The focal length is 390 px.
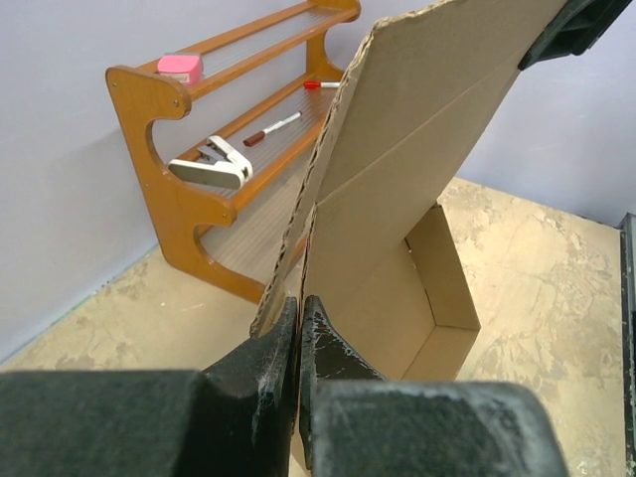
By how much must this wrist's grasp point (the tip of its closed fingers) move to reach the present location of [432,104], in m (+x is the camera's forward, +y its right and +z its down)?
(0.016, 0.055, -0.083)

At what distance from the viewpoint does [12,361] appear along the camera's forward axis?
48.6cm

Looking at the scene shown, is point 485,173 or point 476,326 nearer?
point 476,326

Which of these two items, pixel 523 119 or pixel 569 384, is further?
pixel 523 119

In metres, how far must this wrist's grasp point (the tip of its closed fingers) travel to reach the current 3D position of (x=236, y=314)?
0.431

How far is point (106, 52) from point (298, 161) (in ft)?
1.442

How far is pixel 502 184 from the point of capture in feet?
2.805

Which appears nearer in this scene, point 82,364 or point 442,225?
point 442,225

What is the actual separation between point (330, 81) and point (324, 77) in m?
0.022

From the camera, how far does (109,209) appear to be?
1.834ft

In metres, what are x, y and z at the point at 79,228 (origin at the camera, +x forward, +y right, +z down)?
(0.529, -0.336, -0.019)

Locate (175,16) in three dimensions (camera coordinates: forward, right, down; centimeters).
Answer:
(54.1, -20.9, -31.9)

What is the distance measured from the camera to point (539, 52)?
274mm

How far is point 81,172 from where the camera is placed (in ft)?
1.652

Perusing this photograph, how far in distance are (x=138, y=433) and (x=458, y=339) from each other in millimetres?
495

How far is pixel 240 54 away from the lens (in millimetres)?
520

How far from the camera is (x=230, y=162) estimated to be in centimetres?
52.1

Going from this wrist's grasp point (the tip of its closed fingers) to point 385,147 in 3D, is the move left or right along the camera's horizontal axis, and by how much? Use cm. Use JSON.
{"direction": "right", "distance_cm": 3.2}

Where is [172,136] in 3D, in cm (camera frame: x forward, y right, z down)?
(56.6, -22.2, -15.5)

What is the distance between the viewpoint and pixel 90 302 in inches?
21.96

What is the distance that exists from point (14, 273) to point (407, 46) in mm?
552

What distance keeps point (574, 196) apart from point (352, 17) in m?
0.576

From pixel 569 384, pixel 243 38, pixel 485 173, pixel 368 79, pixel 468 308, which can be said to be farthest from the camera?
pixel 485 173

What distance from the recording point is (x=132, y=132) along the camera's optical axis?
0.454m

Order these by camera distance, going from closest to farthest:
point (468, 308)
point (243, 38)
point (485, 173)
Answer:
point (468, 308)
point (243, 38)
point (485, 173)

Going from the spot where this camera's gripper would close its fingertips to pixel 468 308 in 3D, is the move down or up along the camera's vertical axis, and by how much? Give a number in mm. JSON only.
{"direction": "down", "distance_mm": 56}

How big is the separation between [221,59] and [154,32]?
4.33 inches
